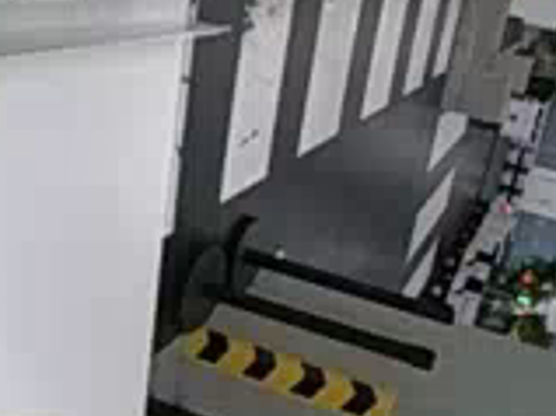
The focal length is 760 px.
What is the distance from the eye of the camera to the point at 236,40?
100.29 inches

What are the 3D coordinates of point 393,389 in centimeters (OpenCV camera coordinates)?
(42.3, 65.9, 271.4)

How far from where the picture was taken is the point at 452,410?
2.64 metres

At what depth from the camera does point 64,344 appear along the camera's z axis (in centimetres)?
64.2

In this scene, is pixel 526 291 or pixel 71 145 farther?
pixel 526 291

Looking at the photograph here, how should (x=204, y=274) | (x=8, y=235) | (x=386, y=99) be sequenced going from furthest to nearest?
(x=386, y=99)
(x=204, y=274)
(x=8, y=235)

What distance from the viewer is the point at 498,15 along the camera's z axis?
23.277 feet

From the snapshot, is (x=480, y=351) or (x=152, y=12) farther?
(x=480, y=351)

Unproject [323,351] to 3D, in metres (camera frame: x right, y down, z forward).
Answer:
(0.179, 0.542, 2.863)

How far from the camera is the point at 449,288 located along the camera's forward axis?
9.60m

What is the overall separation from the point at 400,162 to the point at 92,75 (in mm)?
5225

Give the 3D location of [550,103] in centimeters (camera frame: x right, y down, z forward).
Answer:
(561.8, -216.0, 1508.8)

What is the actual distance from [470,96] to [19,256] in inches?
254.15

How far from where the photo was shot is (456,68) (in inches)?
259.18

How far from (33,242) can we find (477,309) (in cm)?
1092.2

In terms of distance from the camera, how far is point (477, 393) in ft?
9.03

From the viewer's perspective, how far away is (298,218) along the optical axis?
12.268 feet

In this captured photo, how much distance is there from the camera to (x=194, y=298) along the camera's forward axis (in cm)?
275.5

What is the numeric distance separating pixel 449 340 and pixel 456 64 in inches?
158.40

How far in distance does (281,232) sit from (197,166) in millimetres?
1042

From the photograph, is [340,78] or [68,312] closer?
[68,312]

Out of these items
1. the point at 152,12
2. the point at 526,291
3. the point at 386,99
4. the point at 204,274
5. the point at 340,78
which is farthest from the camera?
the point at 526,291

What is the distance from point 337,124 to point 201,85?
1537mm
